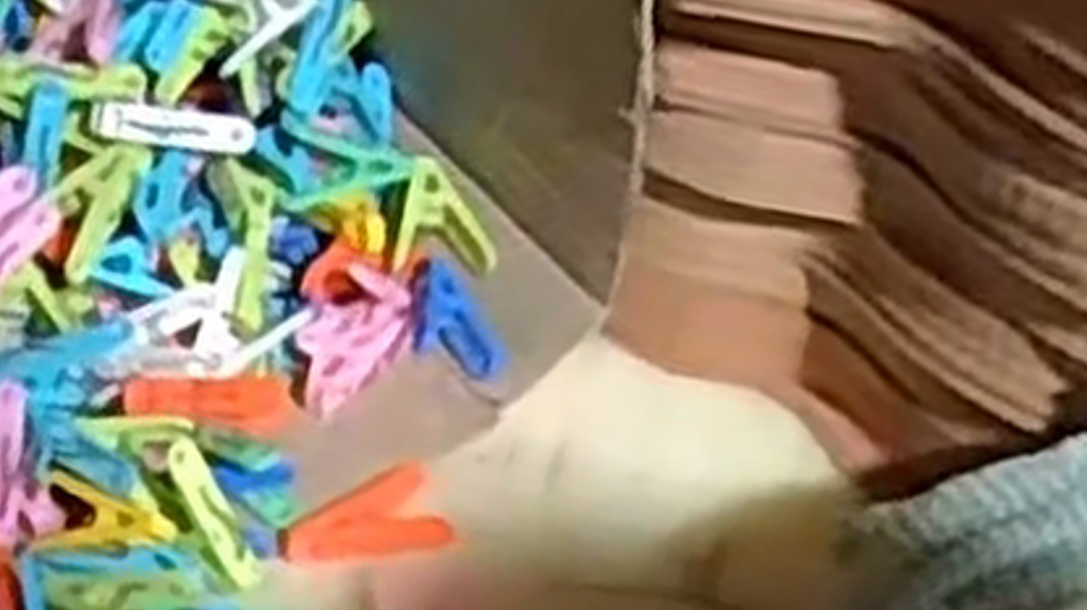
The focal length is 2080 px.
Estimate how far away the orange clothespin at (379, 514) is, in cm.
69.6
